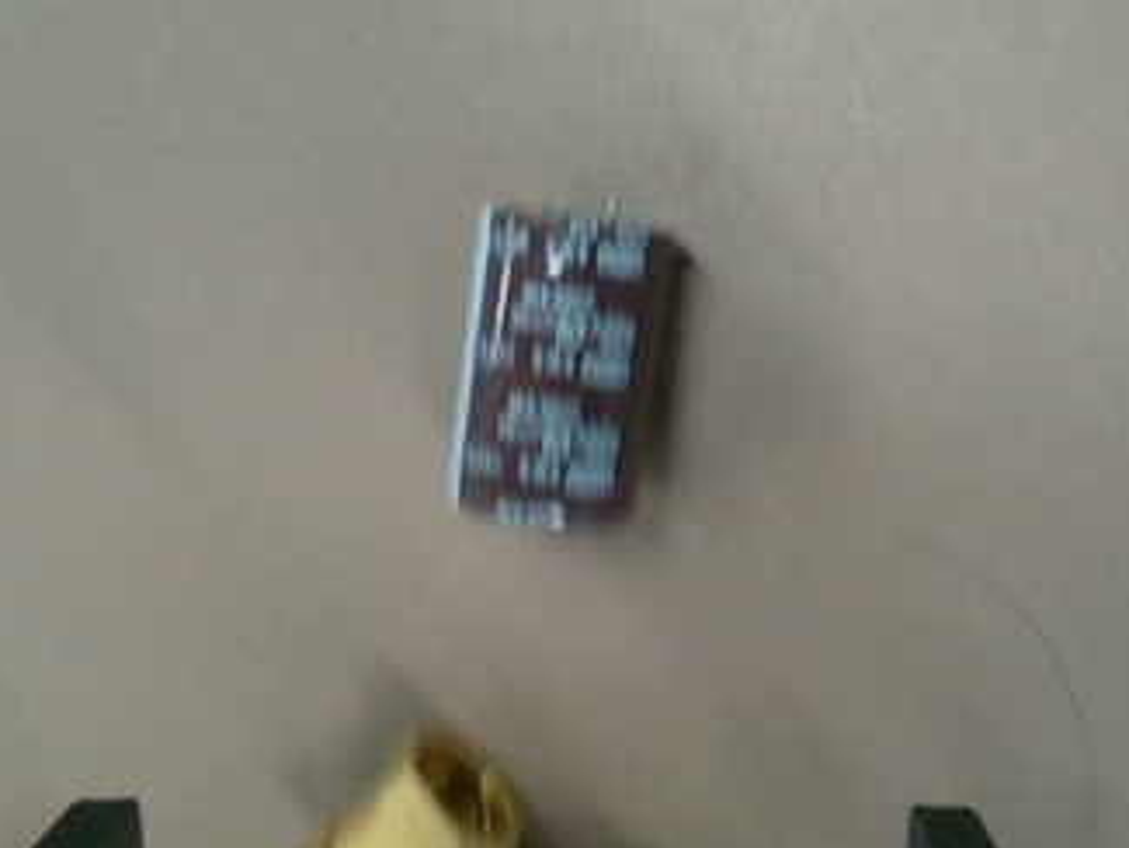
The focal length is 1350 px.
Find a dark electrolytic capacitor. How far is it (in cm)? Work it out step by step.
Location: (571, 286)
Endpoints: (543, 530), (583, 216)
Size in pixels = √((583 − 543)² + (530 − 216)²) = 317 px
Physical size ≈ 4.7 cm
Distance from the camera = focal length × physical size / size in pixels = 1350 × 4.7 / 317 = 20.0 cm
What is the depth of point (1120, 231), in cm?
20.5
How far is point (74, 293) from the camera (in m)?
0.242
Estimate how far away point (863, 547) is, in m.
0.218
